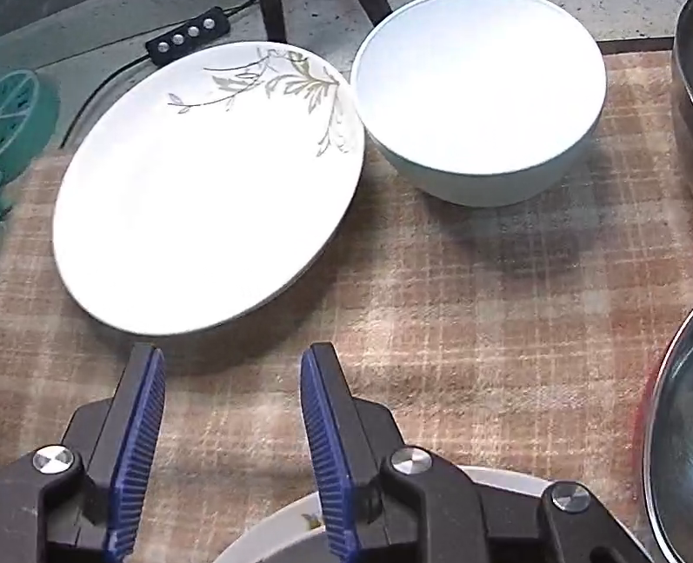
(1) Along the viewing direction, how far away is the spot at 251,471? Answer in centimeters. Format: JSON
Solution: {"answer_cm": 22.4}
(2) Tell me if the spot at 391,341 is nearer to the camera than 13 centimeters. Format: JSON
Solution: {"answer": false}
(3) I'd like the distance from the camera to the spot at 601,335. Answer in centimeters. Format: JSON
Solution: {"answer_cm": 21.0}
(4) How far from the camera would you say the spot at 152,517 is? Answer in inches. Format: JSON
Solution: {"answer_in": 9.0}
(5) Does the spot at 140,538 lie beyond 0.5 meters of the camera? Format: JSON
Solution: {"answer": false}
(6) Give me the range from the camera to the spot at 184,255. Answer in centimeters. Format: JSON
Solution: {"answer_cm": 27.6}
